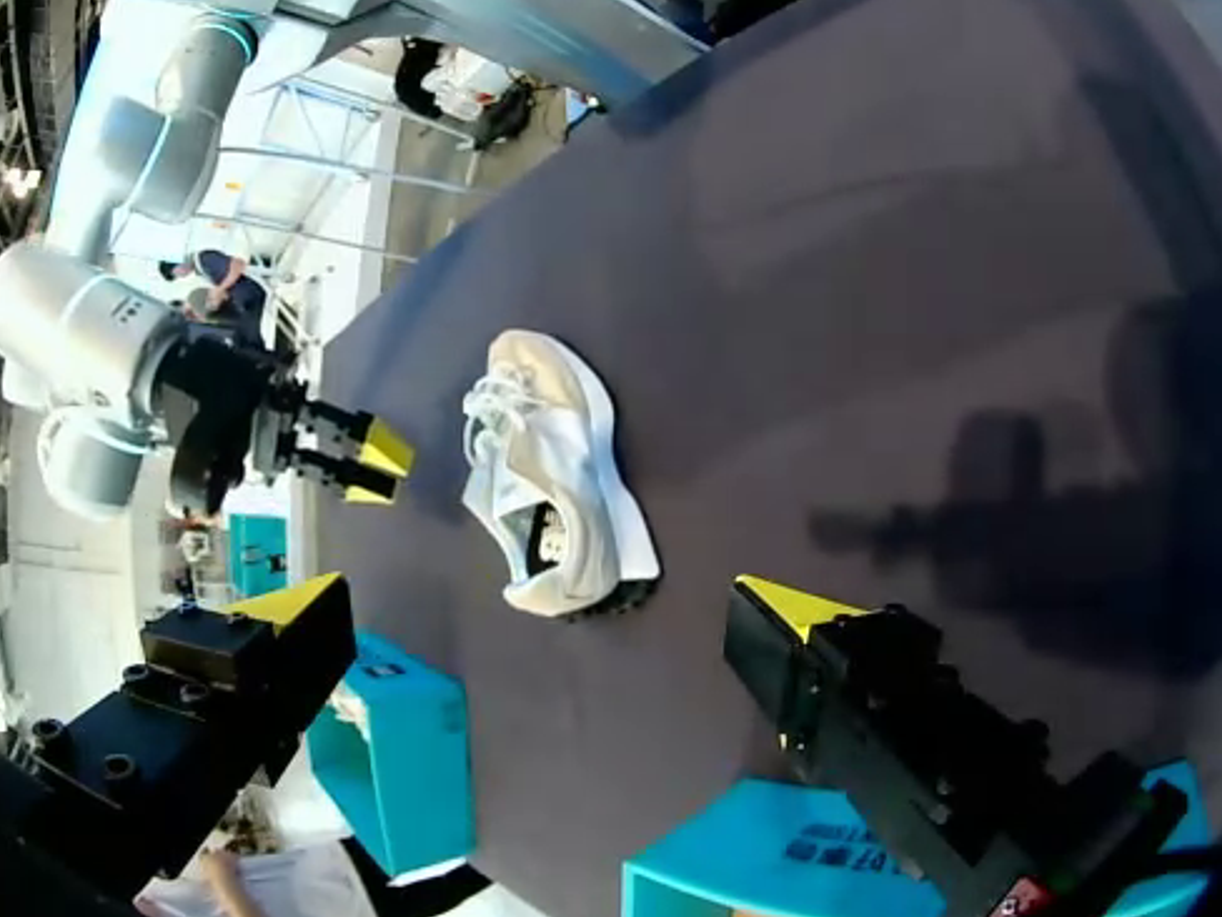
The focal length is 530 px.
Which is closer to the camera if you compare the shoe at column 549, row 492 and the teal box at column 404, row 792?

The nearer one is the shoe.

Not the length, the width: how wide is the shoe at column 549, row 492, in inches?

My estimate is 5.2 in.

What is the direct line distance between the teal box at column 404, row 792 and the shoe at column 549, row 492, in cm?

roughly 49.1 cm

